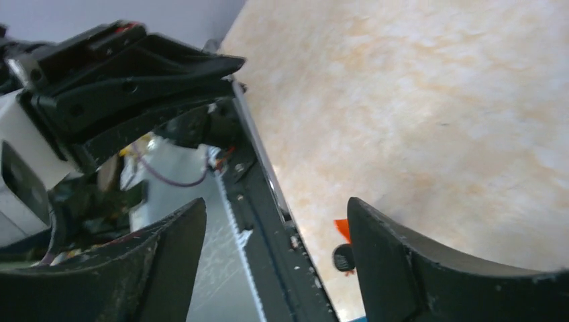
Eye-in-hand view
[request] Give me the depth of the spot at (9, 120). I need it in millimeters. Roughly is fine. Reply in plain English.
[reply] The distance from the camera to the spot at (9, 120) is 157 mm.
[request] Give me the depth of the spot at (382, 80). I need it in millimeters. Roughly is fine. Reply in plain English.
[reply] The distance from the camera to the spot at (382, 80) is 358 mm.
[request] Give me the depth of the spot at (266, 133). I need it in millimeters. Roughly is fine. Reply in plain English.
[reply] The distance from the camera to the spot at (266, 133) is 508 mm.
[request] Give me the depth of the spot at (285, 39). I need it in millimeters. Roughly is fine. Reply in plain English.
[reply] The distance from the camera to the spot at (285, 39) is 512 mm.
